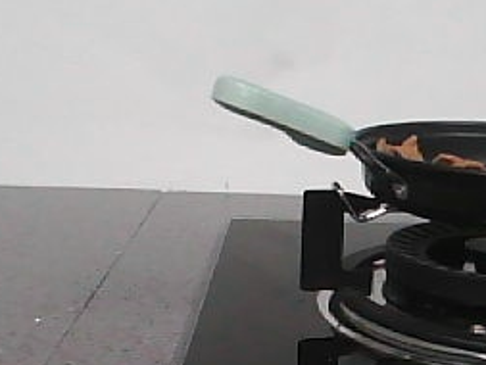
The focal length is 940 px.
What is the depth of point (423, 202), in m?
0.41
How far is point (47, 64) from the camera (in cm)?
70.3
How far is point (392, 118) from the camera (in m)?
0.72
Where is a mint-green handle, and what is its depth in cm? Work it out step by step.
Pixel: (279, 114)
Edges: (215, 82), (350, 146)
Apparent size = √((350 − 215)² + (146 − 82)²) = 149 px
Real size ≈ 6.3 cm
Distance = focal length × real size ÷ apparent size = 940 × 6.3 ÷ 149 = 39.7 cm
